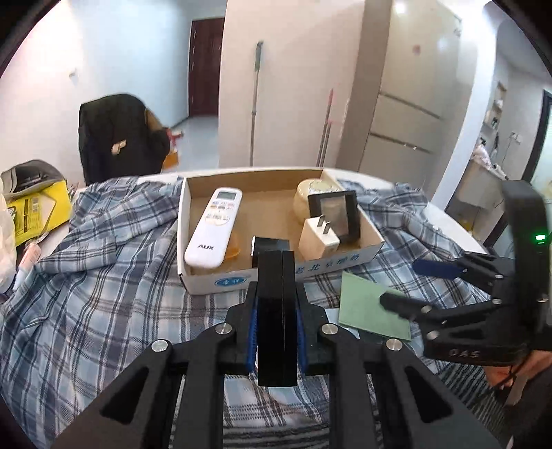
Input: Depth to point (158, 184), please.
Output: ~33.4 centimetres
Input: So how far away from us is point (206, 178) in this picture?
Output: ~30.8 centimetres
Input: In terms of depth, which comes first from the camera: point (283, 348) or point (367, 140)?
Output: point (283, 348)
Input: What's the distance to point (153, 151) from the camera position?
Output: ~110.5 centimetres
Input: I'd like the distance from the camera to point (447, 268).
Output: ~15.9 centimetres
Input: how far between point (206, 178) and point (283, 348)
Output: ~28.1 centimetres
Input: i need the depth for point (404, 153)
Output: ~105.0 centimetres
